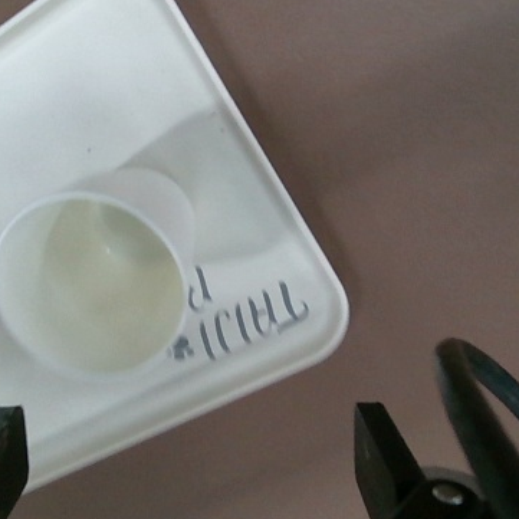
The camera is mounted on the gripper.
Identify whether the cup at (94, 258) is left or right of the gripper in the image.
Left, no doubt.

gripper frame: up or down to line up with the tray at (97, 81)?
You'd move up.

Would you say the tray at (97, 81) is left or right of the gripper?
Left.

